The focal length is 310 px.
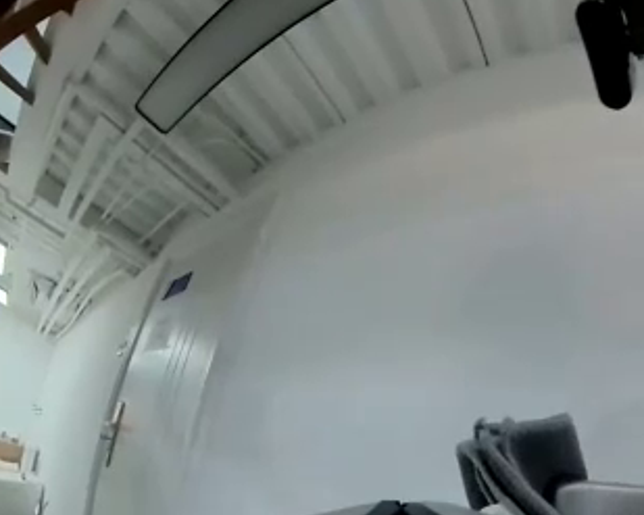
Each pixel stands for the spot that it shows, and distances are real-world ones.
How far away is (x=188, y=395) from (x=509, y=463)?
1.20m

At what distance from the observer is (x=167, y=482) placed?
2.875 ft

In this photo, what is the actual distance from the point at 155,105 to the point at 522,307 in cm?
168.5

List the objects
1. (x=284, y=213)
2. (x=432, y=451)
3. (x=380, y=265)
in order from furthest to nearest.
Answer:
(x=284, y=213)
(x=380, y=265)
(x=432, y=451)

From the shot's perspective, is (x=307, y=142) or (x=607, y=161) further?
(x=307, y=142)

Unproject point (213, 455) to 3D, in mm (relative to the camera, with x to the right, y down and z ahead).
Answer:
(-341, 540, 793)

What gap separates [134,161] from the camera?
6.430ft

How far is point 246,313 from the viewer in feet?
3.63

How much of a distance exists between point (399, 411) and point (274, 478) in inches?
13.90

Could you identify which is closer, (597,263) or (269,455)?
(597,263)

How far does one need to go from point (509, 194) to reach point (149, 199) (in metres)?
2.64

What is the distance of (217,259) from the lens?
1.58 m

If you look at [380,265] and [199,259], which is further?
[199,259]

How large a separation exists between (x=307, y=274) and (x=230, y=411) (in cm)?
47.7

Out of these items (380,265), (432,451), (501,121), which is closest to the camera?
(432,451)

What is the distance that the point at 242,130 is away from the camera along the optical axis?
192.4 centimetres

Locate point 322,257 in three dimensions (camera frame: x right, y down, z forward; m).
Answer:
(-0.001, -0.001, 1.018)

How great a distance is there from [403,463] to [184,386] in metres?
0.94

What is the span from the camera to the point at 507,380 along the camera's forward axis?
0.44m

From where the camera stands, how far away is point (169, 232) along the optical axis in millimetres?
2722

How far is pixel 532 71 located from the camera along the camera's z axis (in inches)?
41.41

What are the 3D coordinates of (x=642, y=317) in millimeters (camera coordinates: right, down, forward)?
(529, 64, 354)

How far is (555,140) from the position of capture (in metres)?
0.74
